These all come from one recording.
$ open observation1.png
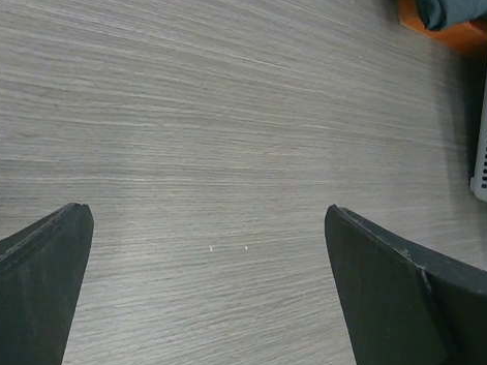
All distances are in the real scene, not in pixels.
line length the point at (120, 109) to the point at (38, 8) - 7.8 centimetres
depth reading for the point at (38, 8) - 23.4 centimetres
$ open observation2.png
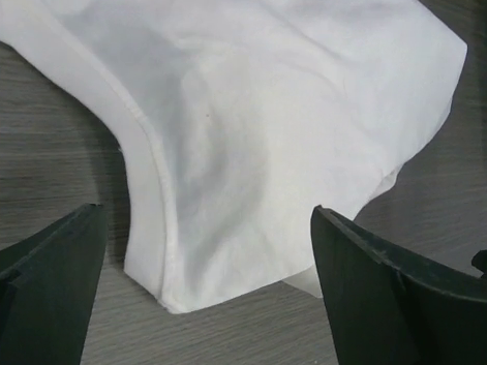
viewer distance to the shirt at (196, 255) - 22.1 centimetres
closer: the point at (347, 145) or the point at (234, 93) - The point at (234, 93)
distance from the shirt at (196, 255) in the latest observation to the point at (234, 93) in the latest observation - 9.1 centimetres
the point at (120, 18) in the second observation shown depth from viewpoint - 20.1 centimetres
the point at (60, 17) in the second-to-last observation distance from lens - 24.3 centimetres
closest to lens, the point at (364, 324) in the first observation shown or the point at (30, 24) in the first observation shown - The point at (364, 324) in the first observation shown
